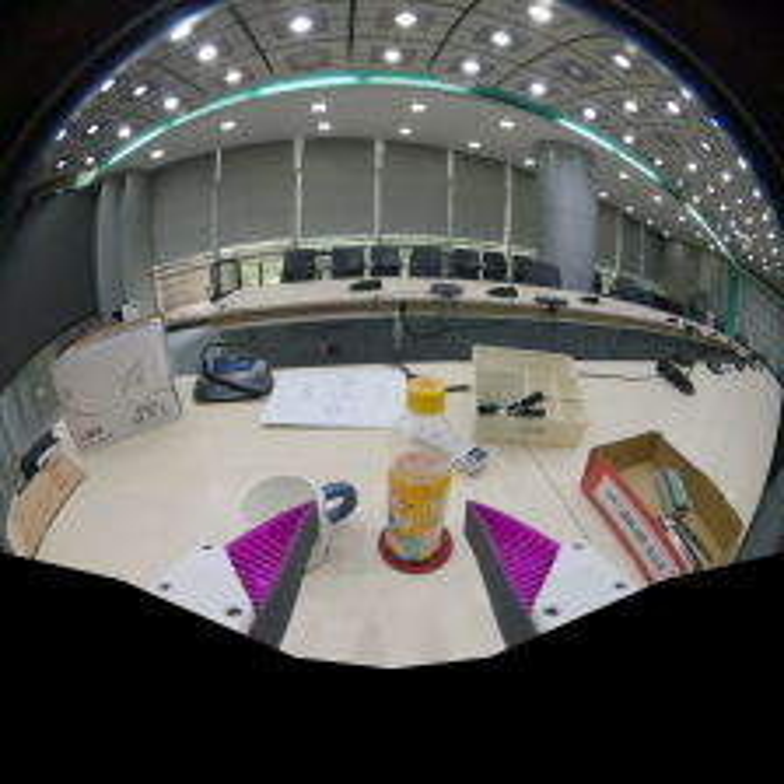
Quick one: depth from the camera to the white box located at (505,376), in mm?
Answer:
Its depth is about 552 millimetres.
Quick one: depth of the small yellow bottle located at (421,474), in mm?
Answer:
Its depth is about 246 millimetres.
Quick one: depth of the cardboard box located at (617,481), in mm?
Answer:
Its depth is about 317 millimetres.
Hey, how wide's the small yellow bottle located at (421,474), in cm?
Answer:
My estimate is 5.0 centimetres.
